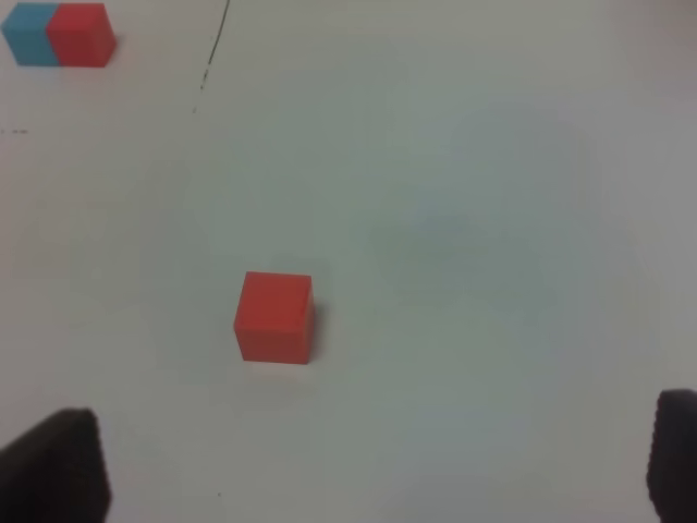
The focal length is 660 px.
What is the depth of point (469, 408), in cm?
32.7
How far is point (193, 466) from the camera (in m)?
0.308
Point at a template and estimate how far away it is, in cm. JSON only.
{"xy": [60, 33], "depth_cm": 48.1}
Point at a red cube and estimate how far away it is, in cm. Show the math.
Location: (274, 316)
Opposite edges: (271, 362), (277, 273)
Apparent size = sqrt((277 - 271)^2 + (362 - 273)^2) = 89 px
Actual size: about 4.6 cm
Depth = focal length * actual size / apparent size = 660 * 4.6 / 89 = 34.1 cm
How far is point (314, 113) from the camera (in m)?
0.469
